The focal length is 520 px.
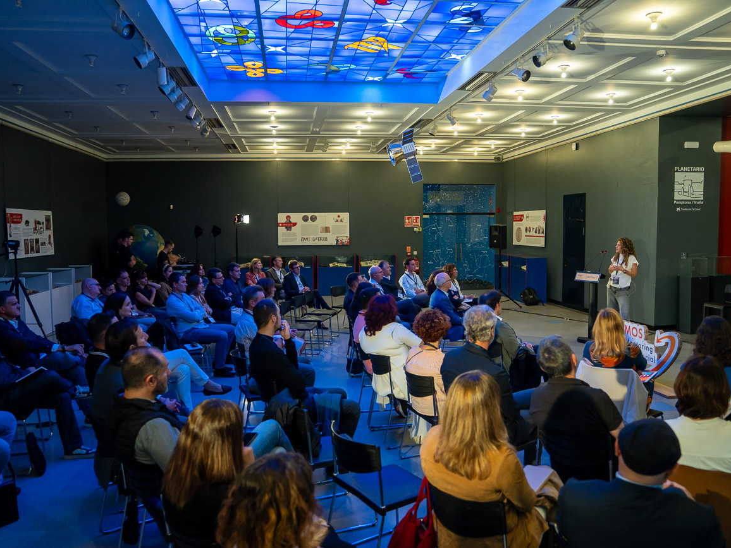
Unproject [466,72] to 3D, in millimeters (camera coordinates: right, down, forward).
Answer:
(1341, -2684, 6999)

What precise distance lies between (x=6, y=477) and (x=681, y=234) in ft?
31.4

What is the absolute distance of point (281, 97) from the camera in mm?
8014

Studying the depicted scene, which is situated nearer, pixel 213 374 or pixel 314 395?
pixel 314 395

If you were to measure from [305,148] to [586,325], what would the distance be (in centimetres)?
762

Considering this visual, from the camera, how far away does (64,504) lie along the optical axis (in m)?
3.43

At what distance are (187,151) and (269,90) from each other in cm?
587

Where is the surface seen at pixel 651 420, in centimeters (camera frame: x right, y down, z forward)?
(98, 50, 181)

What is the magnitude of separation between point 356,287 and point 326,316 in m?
1.18

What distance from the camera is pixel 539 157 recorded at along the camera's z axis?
12666 mm

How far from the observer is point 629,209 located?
9407 mm

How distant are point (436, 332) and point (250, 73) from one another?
5.45m

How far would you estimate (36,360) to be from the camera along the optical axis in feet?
16.0

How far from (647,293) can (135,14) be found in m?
8.51

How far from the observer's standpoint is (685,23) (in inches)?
206

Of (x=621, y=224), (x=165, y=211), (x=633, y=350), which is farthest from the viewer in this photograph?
(x=165, y=211)

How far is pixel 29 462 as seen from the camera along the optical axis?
408 cm

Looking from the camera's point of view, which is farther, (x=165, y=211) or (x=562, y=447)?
(x=165, y=211)

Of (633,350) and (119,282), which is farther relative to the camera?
(119,282)

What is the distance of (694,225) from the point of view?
881cm

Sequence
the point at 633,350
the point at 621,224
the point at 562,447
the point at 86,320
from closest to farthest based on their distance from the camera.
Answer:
the point at 562,447 < the point at 633,350 < the point at 86,320 < the point at 621,224

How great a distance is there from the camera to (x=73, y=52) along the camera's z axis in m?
5.74

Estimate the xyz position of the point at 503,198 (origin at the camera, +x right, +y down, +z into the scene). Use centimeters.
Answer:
(387, -214, 1482)
